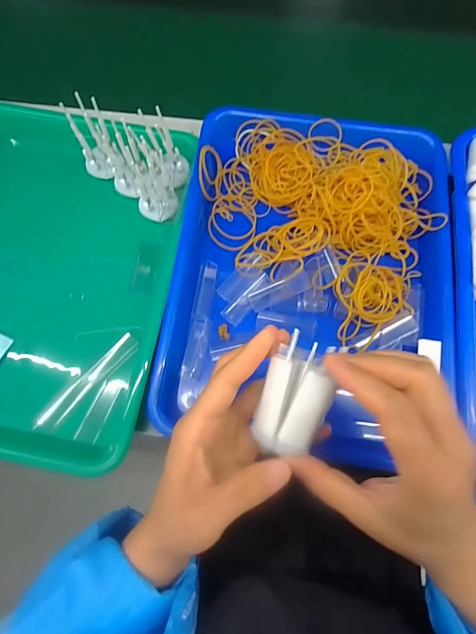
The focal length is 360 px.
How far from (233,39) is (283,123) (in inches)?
25.40

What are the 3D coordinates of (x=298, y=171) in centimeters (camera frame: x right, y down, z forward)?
(6.2, -14.9, 37.2)

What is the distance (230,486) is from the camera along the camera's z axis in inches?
7.79

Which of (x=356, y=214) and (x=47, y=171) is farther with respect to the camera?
(x=47, y=171)

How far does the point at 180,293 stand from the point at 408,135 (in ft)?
0.947

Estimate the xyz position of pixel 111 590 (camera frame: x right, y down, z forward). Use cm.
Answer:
(-7.9, 17.0, 22.6)

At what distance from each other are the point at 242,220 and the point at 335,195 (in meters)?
0.093

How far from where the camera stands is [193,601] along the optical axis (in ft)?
0.766

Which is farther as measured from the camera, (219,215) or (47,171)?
(47,171)

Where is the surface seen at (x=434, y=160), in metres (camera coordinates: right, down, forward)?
(0.202, -0.162, 0.373)

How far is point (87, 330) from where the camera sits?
48.5 cm

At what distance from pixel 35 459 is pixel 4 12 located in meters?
1.356

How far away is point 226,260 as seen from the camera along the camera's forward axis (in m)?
0.359

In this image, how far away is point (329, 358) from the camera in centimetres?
20.8

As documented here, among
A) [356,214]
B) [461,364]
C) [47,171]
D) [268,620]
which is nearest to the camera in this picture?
[268,620]

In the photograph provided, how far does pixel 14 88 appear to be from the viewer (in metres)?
1.091

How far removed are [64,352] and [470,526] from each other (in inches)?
17.52

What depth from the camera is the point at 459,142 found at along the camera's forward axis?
36.9 centimetres

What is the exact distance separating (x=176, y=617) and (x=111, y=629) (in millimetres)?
43

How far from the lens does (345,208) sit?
1.125 feet

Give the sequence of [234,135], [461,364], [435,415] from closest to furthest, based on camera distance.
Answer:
[435,415]
[461,364]
[234,135]

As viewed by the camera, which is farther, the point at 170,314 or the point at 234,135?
the point at 234,135

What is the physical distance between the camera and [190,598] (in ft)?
0.763
